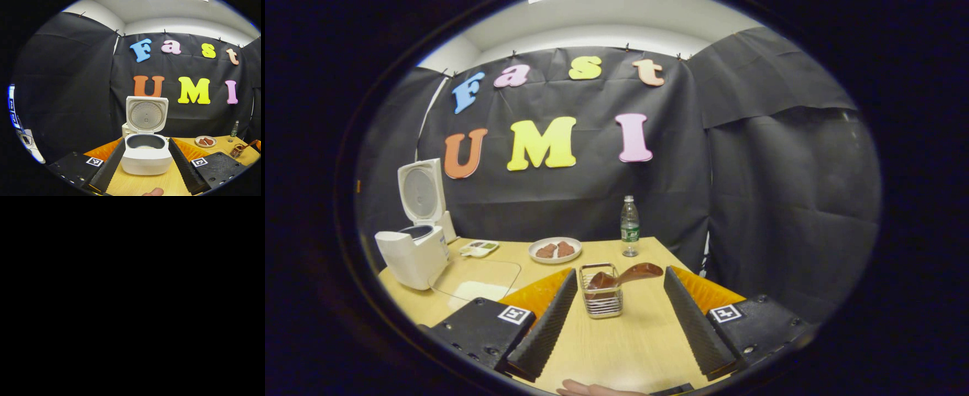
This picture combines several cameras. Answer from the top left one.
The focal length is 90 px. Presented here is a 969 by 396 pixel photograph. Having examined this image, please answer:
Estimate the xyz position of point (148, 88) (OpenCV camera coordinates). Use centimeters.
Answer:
(16.3, -10.6, 86.4)

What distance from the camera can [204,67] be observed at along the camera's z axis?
63.8 centimetres

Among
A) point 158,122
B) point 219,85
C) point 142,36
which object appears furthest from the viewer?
point 142,36

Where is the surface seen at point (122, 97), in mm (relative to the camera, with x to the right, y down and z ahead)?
(-86, -5, 934)

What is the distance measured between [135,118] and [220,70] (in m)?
0.946

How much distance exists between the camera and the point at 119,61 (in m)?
0.958

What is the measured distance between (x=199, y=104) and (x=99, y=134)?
102.4 cm

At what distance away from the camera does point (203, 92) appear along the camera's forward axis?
657 mm

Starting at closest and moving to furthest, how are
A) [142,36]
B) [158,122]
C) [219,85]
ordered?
[158,122], [219,85], [142,36]

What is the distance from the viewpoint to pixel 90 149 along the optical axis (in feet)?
2.419

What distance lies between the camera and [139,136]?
19.00 inches

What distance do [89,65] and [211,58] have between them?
1207 mm

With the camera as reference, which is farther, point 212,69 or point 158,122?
point 212,69

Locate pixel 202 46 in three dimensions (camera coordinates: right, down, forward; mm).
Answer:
(727, -645, 615)

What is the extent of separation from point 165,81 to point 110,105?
0.619m

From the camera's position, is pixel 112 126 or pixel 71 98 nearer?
pixel 71 98

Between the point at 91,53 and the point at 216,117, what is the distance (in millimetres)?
1391

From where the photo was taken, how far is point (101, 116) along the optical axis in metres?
0.879

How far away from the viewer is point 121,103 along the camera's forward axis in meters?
0.934

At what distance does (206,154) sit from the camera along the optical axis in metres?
0.061

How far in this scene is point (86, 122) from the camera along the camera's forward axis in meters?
0.750

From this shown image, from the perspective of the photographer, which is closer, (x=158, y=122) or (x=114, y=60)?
(x=158, y=122)

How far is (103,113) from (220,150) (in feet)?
3.480
